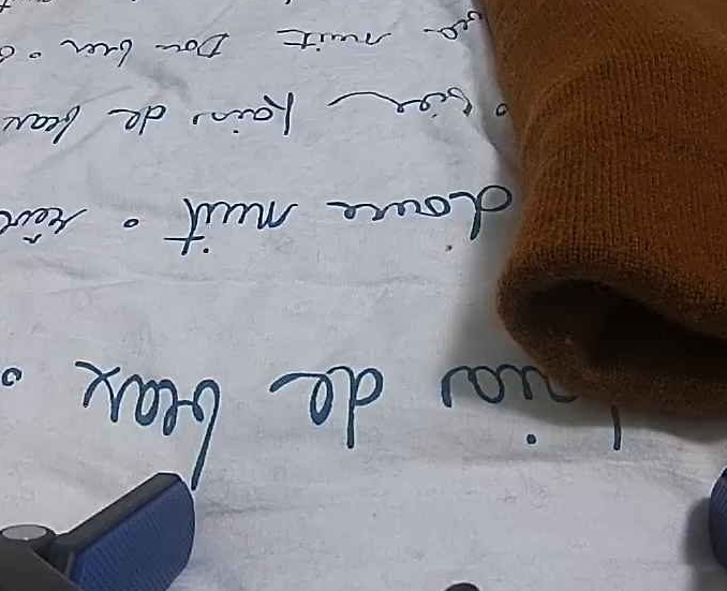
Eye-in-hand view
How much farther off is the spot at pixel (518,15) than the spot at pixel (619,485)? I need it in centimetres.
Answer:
11.6 cm.
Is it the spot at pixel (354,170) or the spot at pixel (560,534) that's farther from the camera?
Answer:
The spot at pixel (354,170).
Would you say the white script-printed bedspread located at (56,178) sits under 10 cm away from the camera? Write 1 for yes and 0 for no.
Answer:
0
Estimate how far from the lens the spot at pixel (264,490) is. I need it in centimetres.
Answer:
15.0 cm.
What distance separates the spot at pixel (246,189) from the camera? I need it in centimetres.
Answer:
23.1 cm.
